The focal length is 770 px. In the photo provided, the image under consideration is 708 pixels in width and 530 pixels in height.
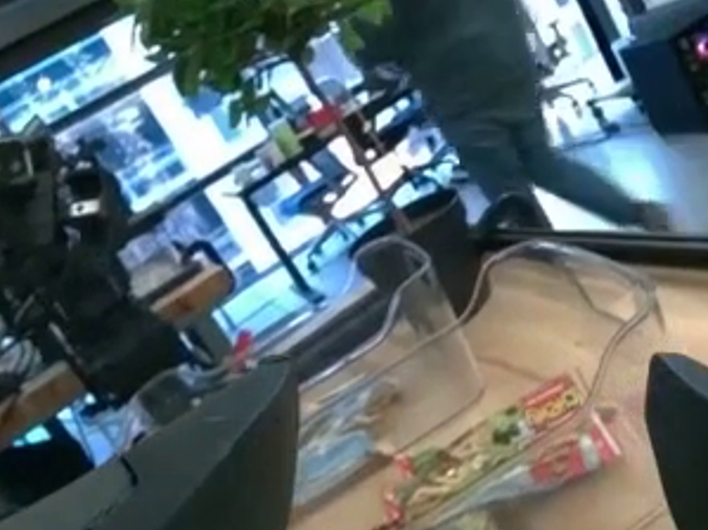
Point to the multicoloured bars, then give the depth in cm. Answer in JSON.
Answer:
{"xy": [481, 464], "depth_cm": 42.1}

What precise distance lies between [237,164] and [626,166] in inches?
78.71

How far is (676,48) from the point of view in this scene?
3.333m

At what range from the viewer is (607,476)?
392mm

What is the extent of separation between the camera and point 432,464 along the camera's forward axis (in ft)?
1.459

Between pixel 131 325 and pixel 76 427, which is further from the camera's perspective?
pixel 76 427

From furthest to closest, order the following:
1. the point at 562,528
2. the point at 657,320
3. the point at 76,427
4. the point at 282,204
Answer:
the point at 282,204
the point at 76,427
the point at 657,320
the point at 562,528

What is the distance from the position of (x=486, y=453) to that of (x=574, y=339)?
14.9 centimetres

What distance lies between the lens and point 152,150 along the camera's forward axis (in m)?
4.333

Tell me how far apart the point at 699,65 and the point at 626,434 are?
340.2cm

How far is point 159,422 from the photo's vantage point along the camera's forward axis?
2.458 ft

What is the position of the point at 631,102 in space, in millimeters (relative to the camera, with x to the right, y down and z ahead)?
(1562, -912, 4223)

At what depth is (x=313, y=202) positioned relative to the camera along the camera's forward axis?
4.129 meters

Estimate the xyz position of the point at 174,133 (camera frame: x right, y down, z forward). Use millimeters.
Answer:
(-974, -720, 4337)

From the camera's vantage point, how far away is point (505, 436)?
44.4 centimetres

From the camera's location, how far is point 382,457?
55.0cm

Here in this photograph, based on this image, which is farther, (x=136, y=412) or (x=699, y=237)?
(x=136, y=412)

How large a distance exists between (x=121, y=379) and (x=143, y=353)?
30 mm
